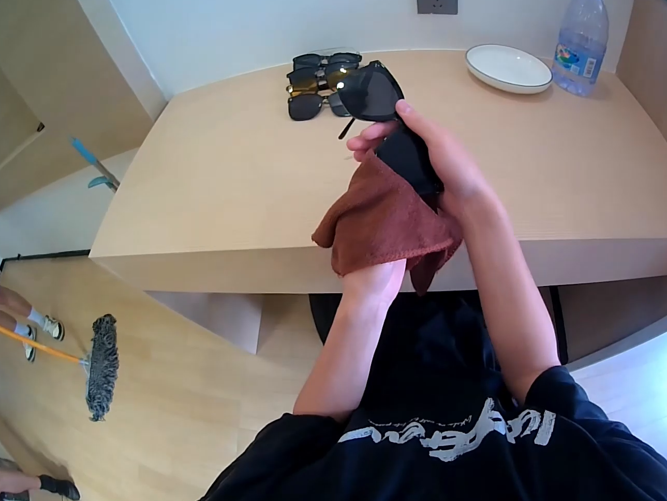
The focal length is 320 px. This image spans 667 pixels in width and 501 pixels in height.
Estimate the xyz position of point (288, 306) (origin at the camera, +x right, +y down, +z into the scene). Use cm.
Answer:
(-17.1, 20.8, 117.5)

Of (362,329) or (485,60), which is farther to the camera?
(485,60)

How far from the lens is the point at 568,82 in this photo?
435mm

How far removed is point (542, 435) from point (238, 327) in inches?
38.86

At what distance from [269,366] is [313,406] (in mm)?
801

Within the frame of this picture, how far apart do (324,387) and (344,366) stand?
45mm

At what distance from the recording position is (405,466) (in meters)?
0.209

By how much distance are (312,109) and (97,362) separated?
1469 millimetres

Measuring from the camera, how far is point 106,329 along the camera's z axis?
3.934 ft

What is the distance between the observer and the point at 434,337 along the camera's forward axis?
1.519ft

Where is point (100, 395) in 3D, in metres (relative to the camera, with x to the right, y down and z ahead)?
(-1.101, 0.669, 1.075)

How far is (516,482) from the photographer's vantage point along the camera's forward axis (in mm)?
156

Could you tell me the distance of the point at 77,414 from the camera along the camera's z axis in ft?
3.388

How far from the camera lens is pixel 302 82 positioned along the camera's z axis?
538 mm

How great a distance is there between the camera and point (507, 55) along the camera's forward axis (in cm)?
44.6

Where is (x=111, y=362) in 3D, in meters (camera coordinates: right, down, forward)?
(-1.038, 0.510, 1.149)

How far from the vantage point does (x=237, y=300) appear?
1.013 meters

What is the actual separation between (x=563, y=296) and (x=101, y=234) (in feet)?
4.247

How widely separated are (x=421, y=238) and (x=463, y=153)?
85 mm
